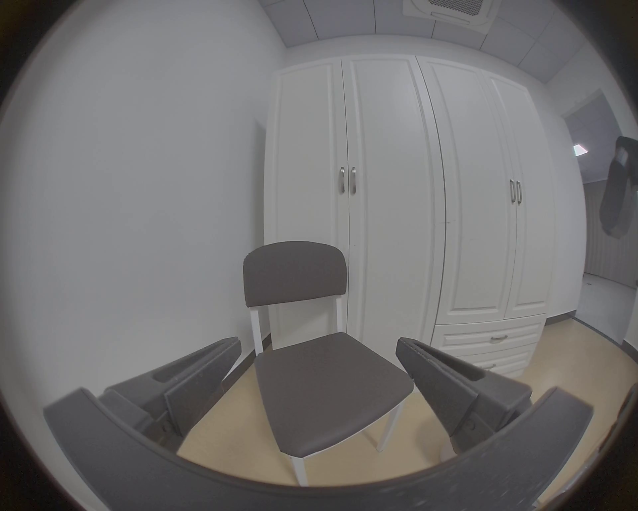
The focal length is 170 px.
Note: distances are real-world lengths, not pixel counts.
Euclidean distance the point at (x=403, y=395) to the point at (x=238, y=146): 51.5 inches
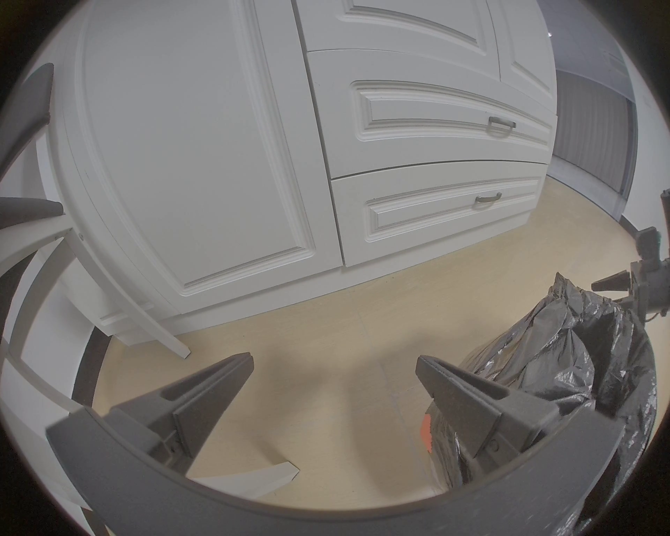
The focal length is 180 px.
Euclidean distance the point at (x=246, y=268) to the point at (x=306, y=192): 7.2 inches
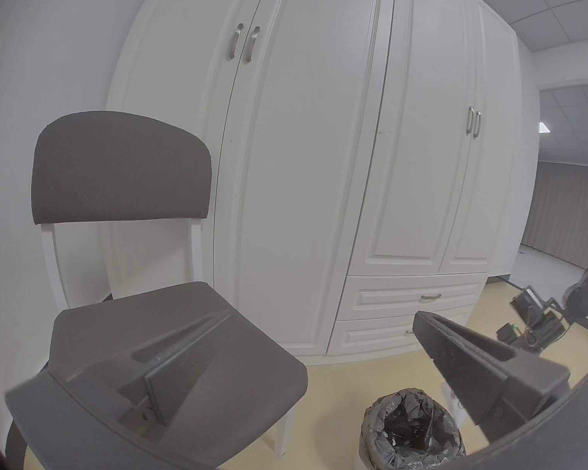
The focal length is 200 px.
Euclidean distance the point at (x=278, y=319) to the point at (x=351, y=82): 29.6 inches
